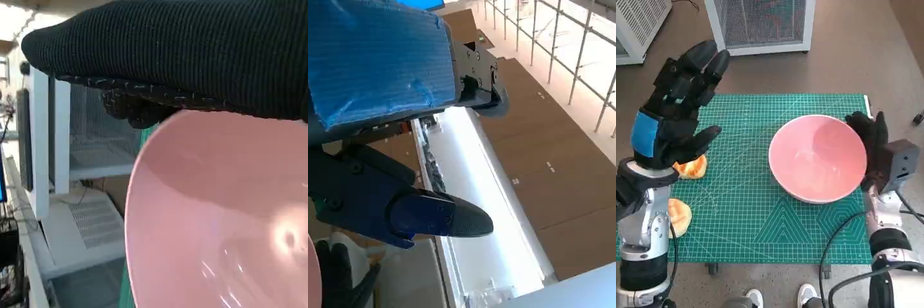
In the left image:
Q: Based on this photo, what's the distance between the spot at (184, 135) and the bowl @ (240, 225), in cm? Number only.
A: 8.0
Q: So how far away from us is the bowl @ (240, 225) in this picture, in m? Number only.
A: 0.174
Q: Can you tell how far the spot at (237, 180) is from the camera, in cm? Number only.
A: 15.9
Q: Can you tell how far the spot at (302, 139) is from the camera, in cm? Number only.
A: 11.6
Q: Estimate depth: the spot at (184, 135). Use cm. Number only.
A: 13.5
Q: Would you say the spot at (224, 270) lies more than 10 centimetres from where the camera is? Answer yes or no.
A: yes
